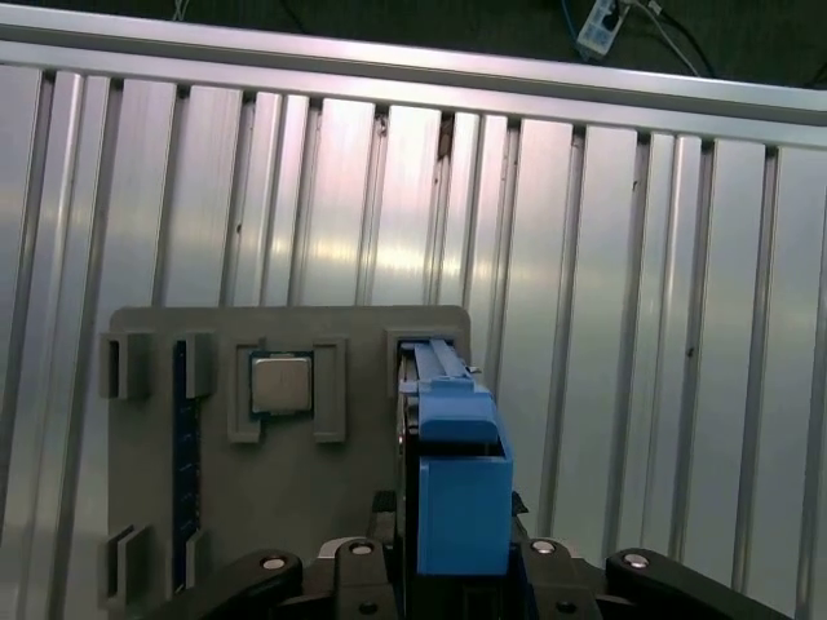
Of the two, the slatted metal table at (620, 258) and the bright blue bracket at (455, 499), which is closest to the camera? bright blue bracket
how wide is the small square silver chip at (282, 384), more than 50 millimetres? No
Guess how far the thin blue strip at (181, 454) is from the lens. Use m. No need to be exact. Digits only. 0.27
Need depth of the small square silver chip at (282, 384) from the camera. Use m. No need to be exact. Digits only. 0.28
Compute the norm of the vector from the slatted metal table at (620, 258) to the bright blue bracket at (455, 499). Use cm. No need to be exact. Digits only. 24
